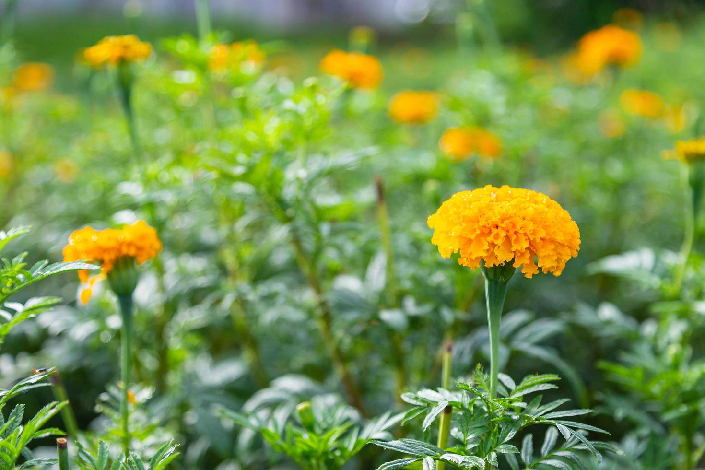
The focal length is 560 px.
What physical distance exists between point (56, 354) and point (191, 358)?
0.43m

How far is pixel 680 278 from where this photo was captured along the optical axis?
4.74ft

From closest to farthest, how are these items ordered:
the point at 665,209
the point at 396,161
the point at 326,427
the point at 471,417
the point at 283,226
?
the point at 471,417 < the point at 326,427 < the point at 283,226 < the point at 396,161 < the point at 665,209

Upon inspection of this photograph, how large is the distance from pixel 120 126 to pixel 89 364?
0.99 metres

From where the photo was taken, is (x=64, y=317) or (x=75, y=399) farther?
(x=75, y=399)

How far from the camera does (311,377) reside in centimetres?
185

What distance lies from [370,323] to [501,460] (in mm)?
499

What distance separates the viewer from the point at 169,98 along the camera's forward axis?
5.99 feet

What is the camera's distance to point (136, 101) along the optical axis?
7.45 feet

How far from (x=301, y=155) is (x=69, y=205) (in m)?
1.40

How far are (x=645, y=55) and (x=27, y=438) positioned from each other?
5.82 meters

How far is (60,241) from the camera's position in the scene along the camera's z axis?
6.75 feet

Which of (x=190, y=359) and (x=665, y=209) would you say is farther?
(x=665, y=209)

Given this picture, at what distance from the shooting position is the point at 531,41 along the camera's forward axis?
9.94 meters

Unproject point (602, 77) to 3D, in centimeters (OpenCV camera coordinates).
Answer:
(143, -90, 323)

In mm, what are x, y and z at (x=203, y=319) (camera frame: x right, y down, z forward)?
(-438, 247, 1659)

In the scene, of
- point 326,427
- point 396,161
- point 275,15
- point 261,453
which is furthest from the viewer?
point 275,15

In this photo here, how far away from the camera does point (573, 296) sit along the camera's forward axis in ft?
6.92

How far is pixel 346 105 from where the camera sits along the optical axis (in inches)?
77.2

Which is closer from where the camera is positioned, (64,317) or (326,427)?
(326,427)

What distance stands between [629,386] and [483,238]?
2.57 ft

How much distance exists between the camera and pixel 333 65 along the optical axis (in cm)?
192

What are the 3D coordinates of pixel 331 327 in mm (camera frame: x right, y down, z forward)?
(-60, 262, 1594)
